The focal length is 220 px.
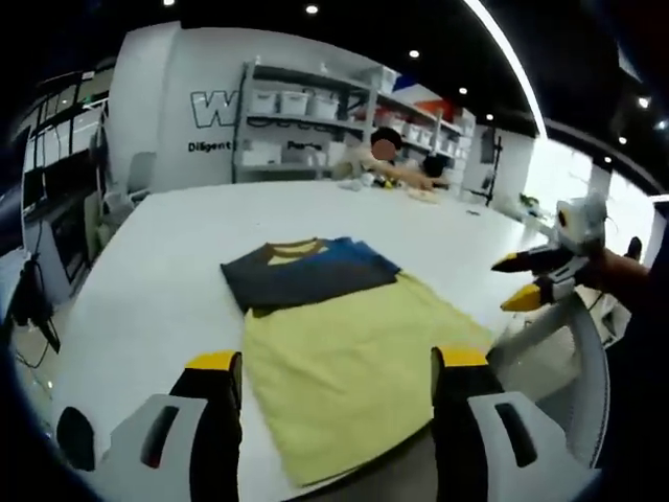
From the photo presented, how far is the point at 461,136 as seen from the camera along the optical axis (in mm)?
3962

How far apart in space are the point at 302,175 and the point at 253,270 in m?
2.69

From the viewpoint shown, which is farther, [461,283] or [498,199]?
[498,199]

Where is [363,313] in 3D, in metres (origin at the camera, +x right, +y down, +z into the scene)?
(0.037, 0.098, 0.334)

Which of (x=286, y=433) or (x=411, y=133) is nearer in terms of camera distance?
(x=286, y=433)

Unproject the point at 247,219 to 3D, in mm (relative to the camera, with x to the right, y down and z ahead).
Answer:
(-274, -91, 616)

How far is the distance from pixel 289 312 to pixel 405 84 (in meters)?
4.41

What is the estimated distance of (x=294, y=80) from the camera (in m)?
2.06

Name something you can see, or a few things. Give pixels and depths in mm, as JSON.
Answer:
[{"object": "folded garment", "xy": [308, 274], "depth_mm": 398}, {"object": "yellow template sheet", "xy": [355, 366], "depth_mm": 245}, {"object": "white table", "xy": [157, 272], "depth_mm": 329}]

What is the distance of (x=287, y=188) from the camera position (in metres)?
1.01

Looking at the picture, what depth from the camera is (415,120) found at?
3373mm

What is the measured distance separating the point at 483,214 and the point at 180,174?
2.98 meters

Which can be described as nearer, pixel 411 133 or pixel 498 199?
pixel 498 199

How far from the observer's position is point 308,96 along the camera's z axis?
198.7cm

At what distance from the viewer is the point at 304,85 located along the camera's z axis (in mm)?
2292

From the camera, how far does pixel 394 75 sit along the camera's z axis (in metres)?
2.39

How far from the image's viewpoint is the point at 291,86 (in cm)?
222.8

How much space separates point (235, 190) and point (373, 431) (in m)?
1.00
